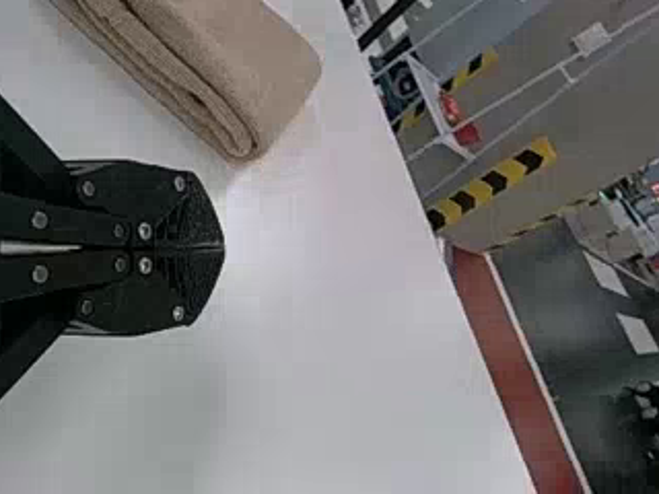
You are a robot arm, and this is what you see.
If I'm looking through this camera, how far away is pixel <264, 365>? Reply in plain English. Close to 286 mm.
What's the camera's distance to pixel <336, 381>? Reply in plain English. The camera is 319 mm from pixel <336, 381>.
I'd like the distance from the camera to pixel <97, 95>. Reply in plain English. Depth: 304 mm.
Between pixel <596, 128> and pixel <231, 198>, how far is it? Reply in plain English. Approximately 2057 mm.
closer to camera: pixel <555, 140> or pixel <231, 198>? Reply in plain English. Going with pixel <231, 198>.
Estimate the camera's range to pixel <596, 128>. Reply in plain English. Around 1884 mm.
